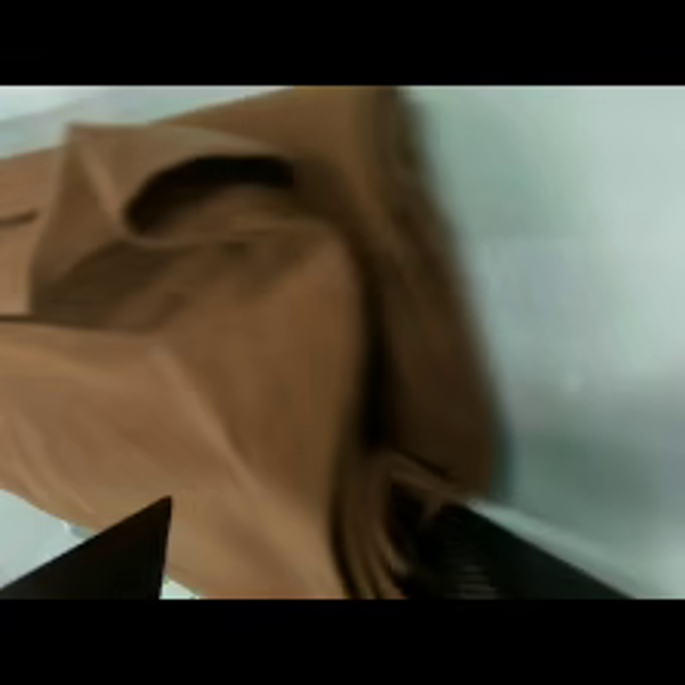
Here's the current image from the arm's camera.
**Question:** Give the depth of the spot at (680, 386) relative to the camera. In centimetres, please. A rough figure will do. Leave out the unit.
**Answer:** 13

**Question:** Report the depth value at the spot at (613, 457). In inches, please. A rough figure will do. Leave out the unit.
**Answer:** 6

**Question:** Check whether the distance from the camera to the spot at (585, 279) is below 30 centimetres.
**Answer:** yes

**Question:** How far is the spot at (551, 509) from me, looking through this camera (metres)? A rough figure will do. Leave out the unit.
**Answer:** 0.16

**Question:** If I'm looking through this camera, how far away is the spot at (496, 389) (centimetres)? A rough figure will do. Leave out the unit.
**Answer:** 16

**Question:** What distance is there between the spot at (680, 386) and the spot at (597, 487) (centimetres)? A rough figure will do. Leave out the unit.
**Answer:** 3

